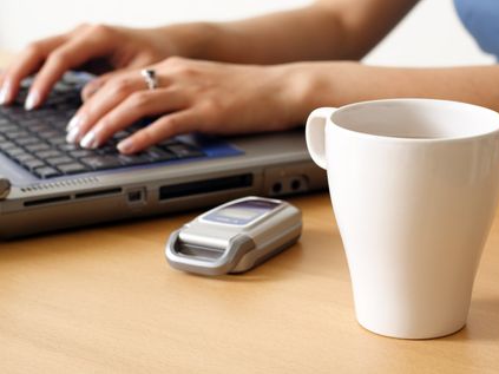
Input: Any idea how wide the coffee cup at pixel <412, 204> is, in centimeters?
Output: 7.9 cm.
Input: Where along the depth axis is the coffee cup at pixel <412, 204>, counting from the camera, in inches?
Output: 27.5 in.
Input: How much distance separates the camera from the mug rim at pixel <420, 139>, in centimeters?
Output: 69.6 cm.
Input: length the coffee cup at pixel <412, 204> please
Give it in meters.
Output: 0.115 m.
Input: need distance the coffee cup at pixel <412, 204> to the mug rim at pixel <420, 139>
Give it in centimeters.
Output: 3.1 cm.
